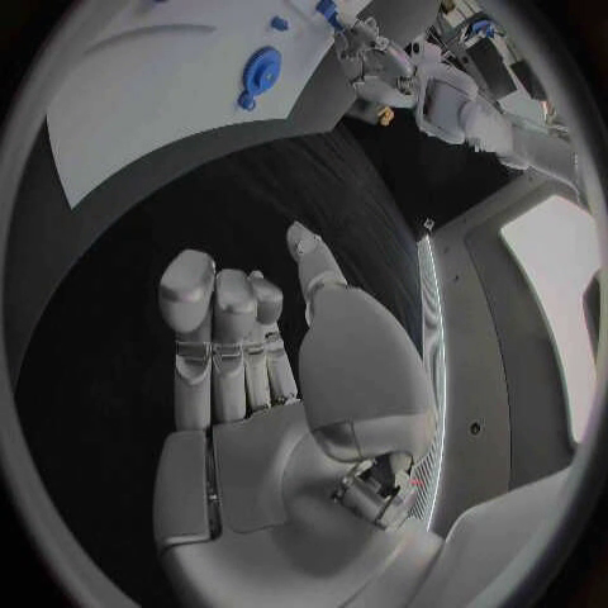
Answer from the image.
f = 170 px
- Estimate the camera's range to pixel 393,205.
- 2.10 m
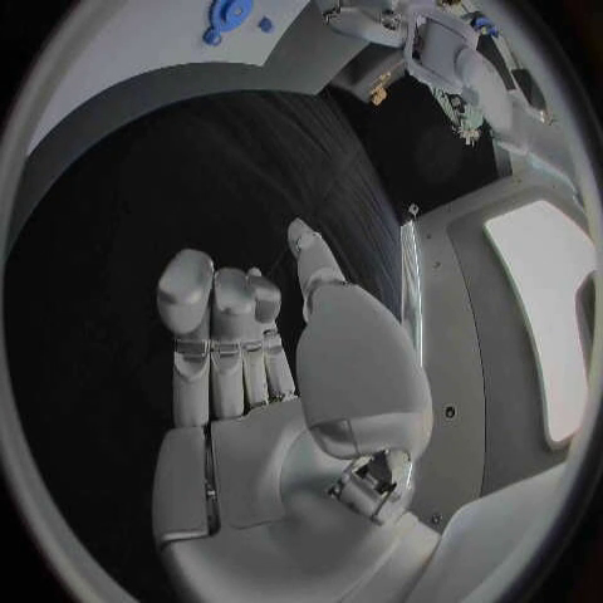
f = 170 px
- Estimate the camera's range to pixel 373,192.
- 1.80 m
